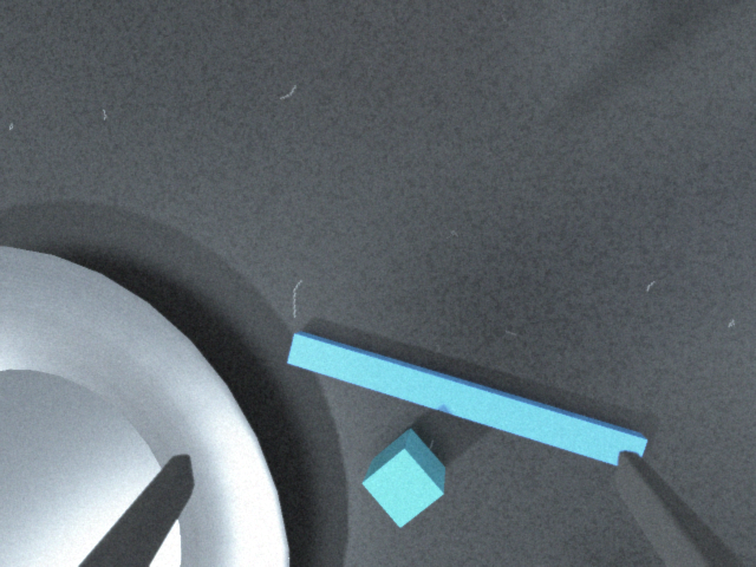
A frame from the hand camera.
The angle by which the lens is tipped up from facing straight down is 11°.
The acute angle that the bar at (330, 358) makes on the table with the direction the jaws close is 16°.
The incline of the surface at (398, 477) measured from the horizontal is 0°.
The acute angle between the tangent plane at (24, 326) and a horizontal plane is 14°.
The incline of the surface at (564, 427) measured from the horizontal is 0°.
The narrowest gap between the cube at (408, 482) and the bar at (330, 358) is 1 centimeter.
